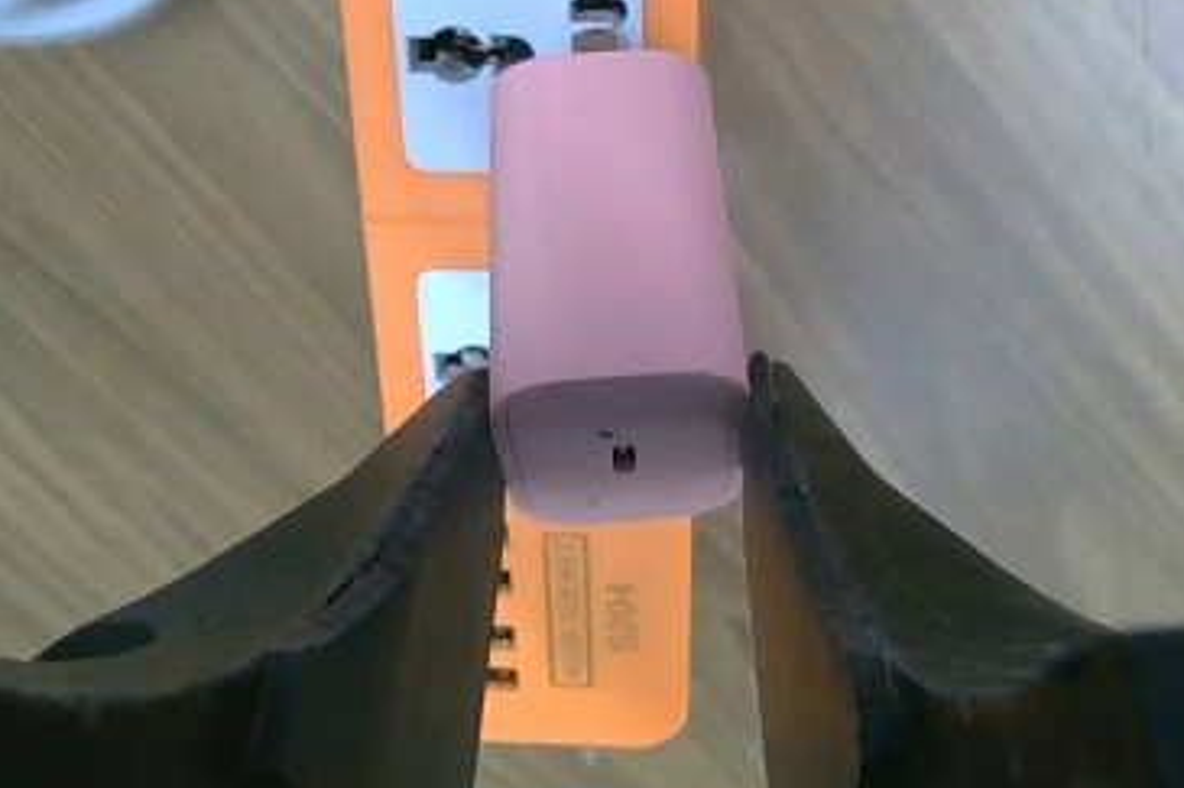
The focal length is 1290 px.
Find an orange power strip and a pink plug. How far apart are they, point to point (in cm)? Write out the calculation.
Orange power strip: pixel (595, 601), depth ≈ 21.0 cm
Pink plug: pixel (617, 325), depth ≈ 13.5 cm
Gap across the image ≈ 5.1 cm
Depth gap = 21.0 − 13.5 = 7.5 cm
Total distance = √(gap across the image² + depth gap²) = √(5.1² + 7.5²) = 9.1 cm
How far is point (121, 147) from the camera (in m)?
0.217
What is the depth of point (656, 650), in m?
0.215
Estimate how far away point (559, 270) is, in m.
0.138
